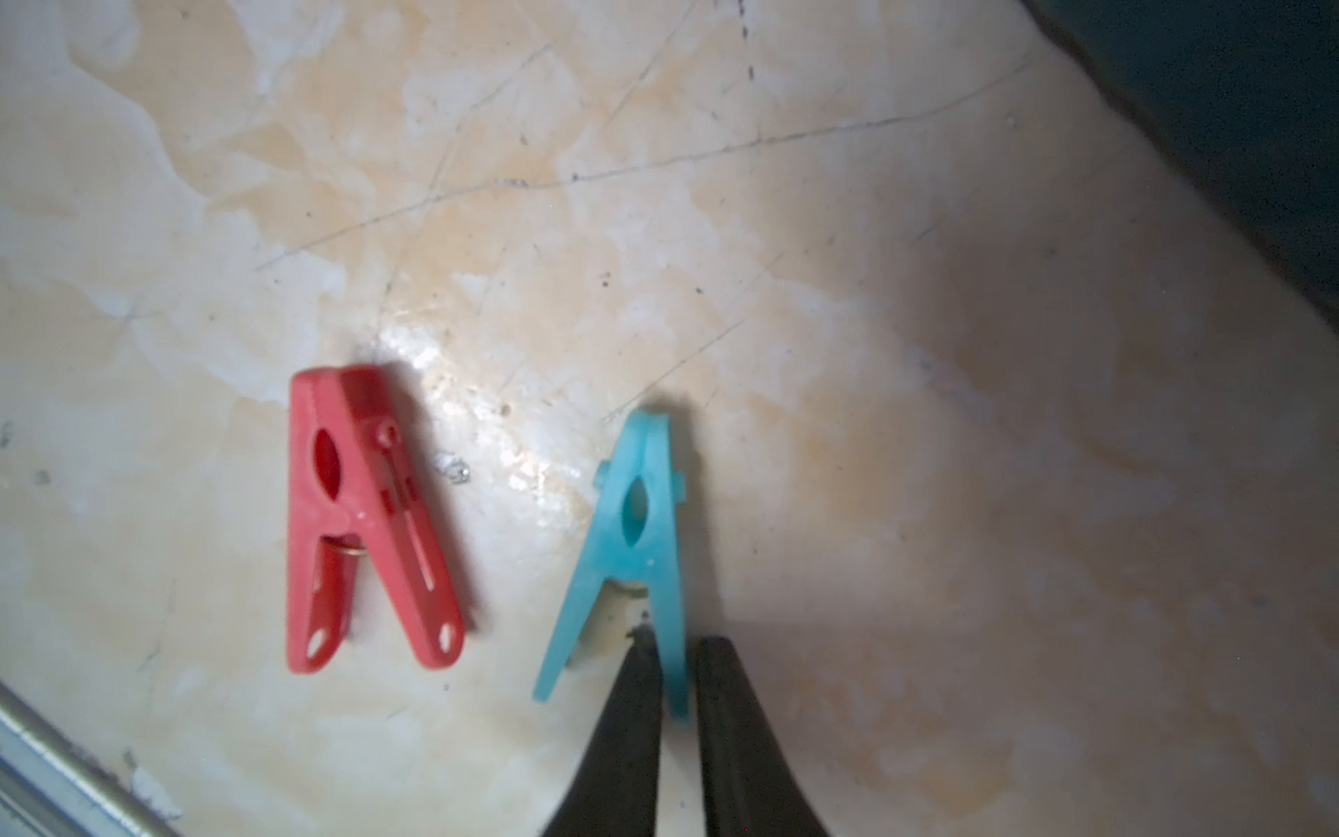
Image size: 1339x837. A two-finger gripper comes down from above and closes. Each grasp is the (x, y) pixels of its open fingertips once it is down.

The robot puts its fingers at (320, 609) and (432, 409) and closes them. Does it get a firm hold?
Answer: No

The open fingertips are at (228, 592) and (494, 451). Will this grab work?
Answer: Yes

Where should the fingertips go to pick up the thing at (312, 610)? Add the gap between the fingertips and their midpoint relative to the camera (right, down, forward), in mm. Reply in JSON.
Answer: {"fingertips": [[261, 517], [491, 511]], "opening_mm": 47, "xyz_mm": [-59, 19, 93]}

